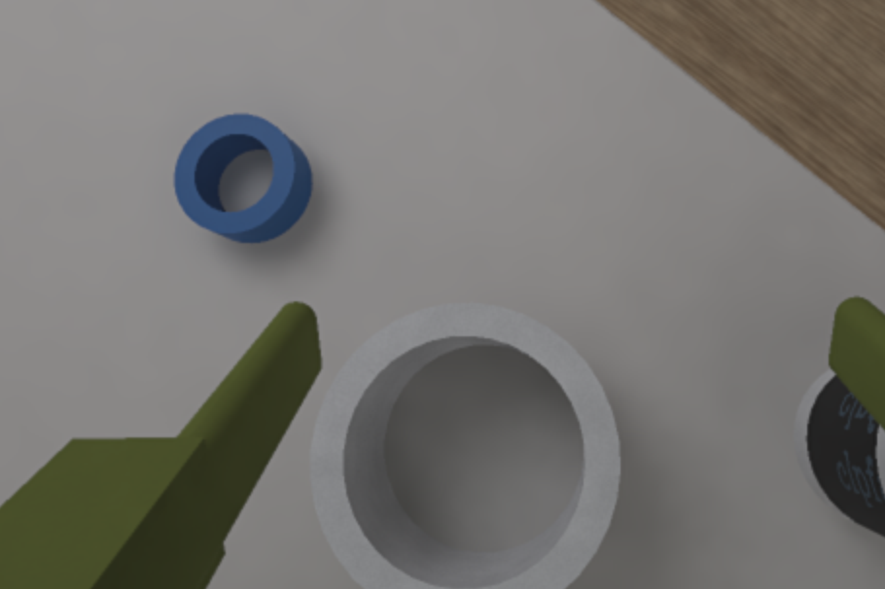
<question>Fingertips: closer than 23 centimeters to pixel x=454, y=181? (yes/no)</question>
<answer>Yes</answer>
<question>Measure the sideways offset of the roll of tape near x=212, y=162 from the jaws.</question>
<answer>13.6 centimeters left</answer>
<question>can u tell if the roll of tape near x=382, y=521 is left or right of gripper</question>
<answer>Left</answer>
